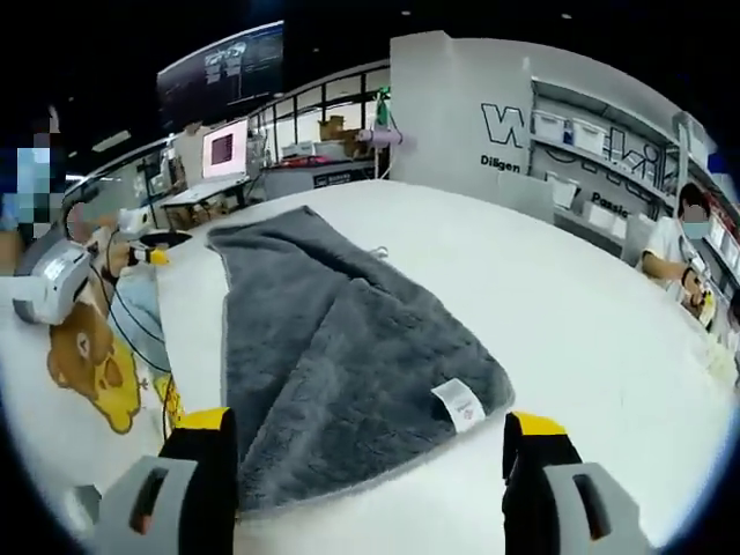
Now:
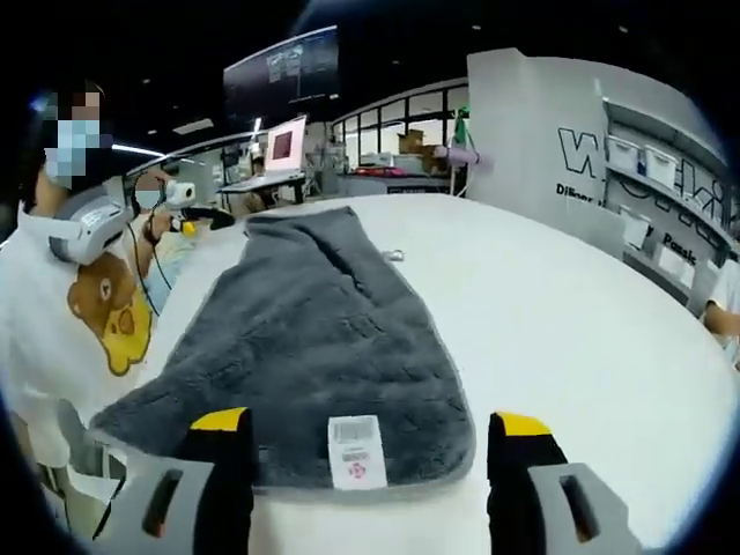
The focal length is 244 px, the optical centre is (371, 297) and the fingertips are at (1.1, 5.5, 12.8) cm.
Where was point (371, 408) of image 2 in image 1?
[446, 376]
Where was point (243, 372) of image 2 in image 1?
[338, 383]
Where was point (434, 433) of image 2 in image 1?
[486, 378]
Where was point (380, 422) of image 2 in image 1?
[462, 381]
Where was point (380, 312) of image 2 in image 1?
[414, 306]
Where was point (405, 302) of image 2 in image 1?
[424, 294]
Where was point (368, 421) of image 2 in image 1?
[455, 383]
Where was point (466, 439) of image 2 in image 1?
[506, 377]
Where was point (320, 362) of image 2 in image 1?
[391, 355]
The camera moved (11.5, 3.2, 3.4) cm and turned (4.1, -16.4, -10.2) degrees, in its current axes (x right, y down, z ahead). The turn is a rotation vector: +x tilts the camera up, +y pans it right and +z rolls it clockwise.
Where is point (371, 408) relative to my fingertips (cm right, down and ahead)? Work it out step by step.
Same point in image 1: (446, 376)
Lens distortion: small
Corrected for the turn = (446, 376) rotated by (-4.1, 16.4, 10.2) degrees = (515, 429)
Parallax in x = 515 − 371 = 144 px
Pixels from centre = 515 − 371 = 144 px
Depth = (focal length × move right − pixels from centre × move ahead) / parallax = (244 × 11.5 − 144 × 3.4) / 144 = (2806 − 489.6) / 144 = 2316.4 / 144 = 16.1 cm
Right of the camera ≈ 0.0 cm
Down from the camera ≈ 7.9 cm
From the fingertips = (right, down, depth) − fingertips = (0.0, 7.9, 16.1) − (1.1, 5.5, 12.8) = (-1.1, 2.4, 3.3) cm
Would the fingertips close on that exact spot? no
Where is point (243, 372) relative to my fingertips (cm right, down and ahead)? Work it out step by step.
Same point in image 1: (338, 383)
Lens distortion: too large to triangulate
Depth ≈ 17.8 cm
Right of the camera ≈ -10.8 cm
Down from the camera ≈ 6.3 cm
From the fingertips = (right, down, depth) − fingertips = (-10.8, 6.3, 17.8) − (1.1, 5.5, 12.8) = (-11.9, 0.8, 5.0) cm
Would the fingertips close on that exact spot? no
